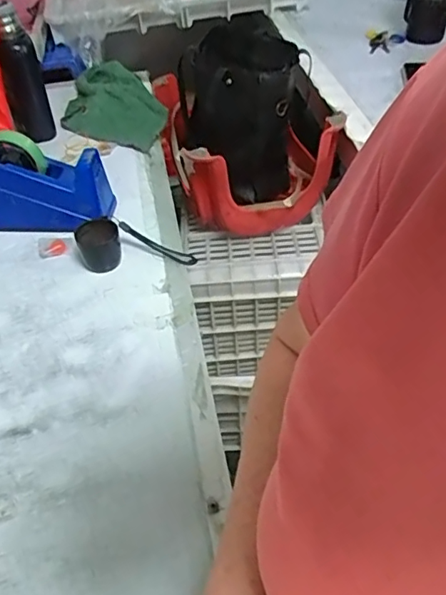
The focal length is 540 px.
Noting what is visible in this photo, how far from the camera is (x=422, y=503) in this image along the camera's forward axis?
204mm

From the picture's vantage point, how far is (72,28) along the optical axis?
116.4 cm

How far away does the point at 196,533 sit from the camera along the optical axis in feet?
1.45

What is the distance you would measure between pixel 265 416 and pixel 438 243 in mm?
209

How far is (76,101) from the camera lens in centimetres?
98.7

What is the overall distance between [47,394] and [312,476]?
37.3cm

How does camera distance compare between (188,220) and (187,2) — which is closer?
(188,220)

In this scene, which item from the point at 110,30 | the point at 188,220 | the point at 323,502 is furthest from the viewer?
the point at 110,30

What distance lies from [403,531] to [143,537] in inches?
11.44

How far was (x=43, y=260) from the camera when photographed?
689 mm

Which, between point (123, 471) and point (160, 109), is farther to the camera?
point (160, 109)

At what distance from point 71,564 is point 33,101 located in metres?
0.80

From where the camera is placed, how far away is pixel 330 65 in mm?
1011

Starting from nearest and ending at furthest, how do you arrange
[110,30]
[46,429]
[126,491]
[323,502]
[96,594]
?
[323,502], [96,594], [126,491], [46,429], [110,30]

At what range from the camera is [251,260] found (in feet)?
2.95

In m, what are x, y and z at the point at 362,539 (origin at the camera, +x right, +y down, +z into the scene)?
(0.056, 0.097, 0.219)

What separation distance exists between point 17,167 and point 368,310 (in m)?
0.60

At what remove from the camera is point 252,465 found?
364mm

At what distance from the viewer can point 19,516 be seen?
0.45 m

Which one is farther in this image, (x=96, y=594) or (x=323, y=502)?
(x=96, y=594)

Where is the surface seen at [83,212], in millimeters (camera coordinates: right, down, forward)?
(-186, -114, 708)

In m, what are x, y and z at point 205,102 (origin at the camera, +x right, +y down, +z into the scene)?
(-0.027, -0.303, 0.833)

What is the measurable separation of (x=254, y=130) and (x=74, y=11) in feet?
1.91
